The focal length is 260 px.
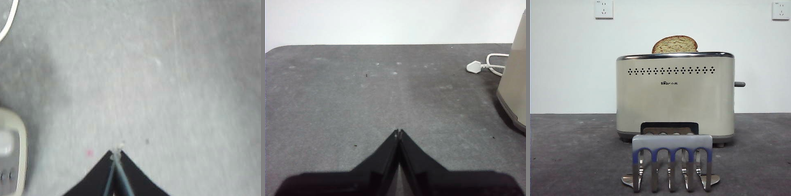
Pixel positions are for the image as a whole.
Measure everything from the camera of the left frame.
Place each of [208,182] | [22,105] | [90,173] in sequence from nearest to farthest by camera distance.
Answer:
[90,173] < [208,182] < [22,105]

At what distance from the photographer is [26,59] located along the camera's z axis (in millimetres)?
422

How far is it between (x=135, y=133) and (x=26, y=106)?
0.176 meters

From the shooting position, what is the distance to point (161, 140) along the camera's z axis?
0.395 metres

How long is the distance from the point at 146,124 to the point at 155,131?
0.056 ft

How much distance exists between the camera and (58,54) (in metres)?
0.423

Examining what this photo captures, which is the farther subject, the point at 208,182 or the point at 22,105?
the point at 22,105

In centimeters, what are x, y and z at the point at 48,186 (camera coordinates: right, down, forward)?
(-12.3, 13.2, 38.7)

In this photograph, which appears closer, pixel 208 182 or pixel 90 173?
pixel 90 173

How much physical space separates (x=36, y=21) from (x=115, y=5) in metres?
0.134

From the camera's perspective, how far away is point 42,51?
424 mm

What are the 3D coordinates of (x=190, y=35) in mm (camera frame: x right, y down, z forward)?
(94, -98, 421)

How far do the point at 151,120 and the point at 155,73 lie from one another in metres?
0.074

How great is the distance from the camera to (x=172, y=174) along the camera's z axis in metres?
0.386

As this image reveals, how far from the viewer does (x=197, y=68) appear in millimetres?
412

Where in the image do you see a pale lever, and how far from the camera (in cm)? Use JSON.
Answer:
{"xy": [0, 142], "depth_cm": 26.3}

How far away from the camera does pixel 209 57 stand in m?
0.414

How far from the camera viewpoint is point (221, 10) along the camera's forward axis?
16.79 inches
